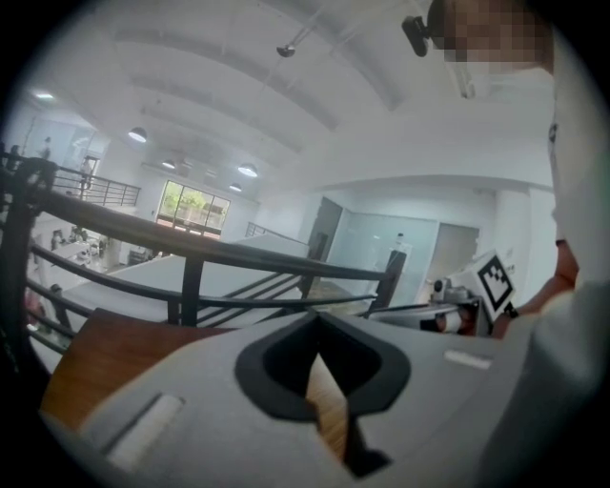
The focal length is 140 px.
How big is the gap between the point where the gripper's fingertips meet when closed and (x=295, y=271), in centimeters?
57.8

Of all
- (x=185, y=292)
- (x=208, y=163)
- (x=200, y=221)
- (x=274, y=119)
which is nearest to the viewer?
(x=185, y=292)

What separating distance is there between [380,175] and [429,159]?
0.70m

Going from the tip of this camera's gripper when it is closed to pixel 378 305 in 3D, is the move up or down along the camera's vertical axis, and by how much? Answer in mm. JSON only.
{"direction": "down", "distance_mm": 679}

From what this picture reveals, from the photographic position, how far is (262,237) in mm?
2173

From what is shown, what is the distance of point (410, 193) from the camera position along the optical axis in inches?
134.94

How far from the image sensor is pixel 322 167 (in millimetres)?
3072

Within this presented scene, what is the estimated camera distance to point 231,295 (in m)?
1.84

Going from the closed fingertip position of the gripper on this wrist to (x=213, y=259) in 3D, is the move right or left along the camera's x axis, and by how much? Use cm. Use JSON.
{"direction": "left", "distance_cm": 35.7}

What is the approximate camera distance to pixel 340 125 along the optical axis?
2.90m

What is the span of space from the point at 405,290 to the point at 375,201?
2.74 m

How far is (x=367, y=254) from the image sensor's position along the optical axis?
4.13 meters

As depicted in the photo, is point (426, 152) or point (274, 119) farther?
point (274, 119)

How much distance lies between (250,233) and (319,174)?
4.58m

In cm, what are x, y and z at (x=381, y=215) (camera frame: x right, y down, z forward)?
(203.4, -77.8, 403.7)

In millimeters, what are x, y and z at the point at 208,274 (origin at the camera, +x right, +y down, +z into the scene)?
(-1408, 444, 1653)

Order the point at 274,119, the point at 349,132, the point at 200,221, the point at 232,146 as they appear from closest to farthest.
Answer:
the point at 349,132 → the point at 274,119 → the point at 232,146 → the point at 200,221

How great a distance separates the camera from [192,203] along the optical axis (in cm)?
553.9

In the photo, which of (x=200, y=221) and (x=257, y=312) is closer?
(x=257, y=312)

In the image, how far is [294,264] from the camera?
658mm

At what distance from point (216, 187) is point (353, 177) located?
614.6cm

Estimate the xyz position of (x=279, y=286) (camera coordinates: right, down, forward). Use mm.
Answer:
(-576, 763, 2366)

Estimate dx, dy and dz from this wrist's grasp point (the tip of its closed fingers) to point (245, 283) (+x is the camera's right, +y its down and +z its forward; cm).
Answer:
(-102.7, 57.3, 188.6)

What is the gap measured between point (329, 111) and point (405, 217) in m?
3.26

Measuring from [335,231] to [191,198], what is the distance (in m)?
6.78

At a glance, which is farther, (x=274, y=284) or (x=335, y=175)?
(x=335, y=175)

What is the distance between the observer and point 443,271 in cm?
259.5
